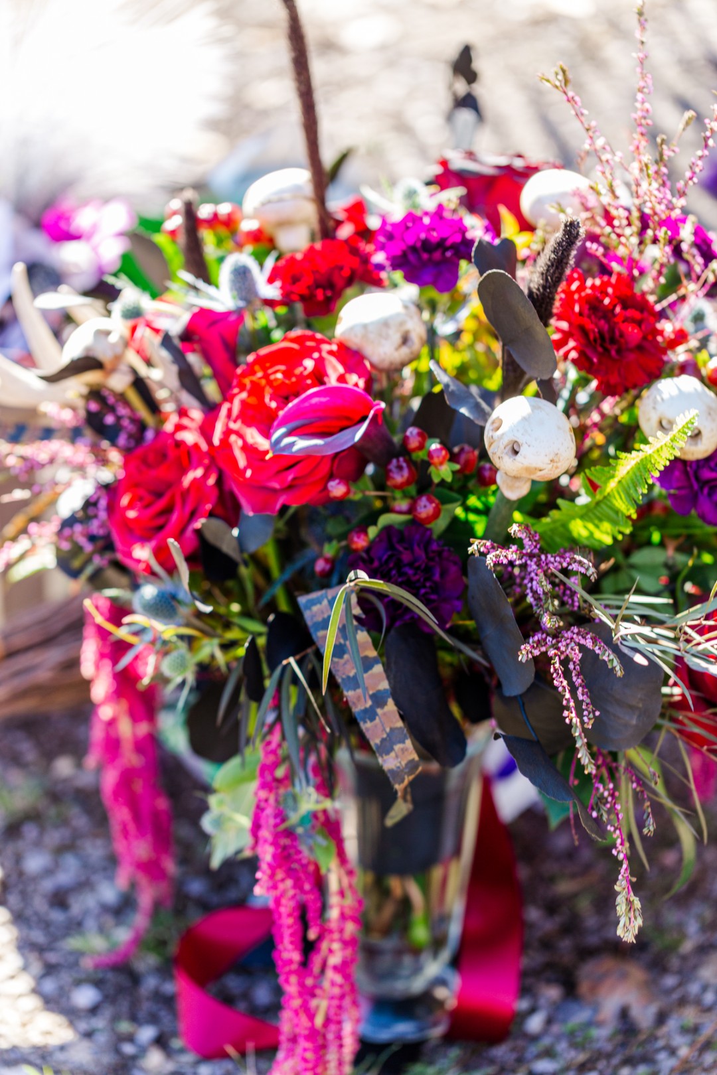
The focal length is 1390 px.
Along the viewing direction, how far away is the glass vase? roughly 99.4 centimeters
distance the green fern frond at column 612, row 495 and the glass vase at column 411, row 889 roughly 38.8 centimeters
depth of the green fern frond roughly 73.7 centimeters
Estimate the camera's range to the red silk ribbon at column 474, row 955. roughly 102.6 centimeters
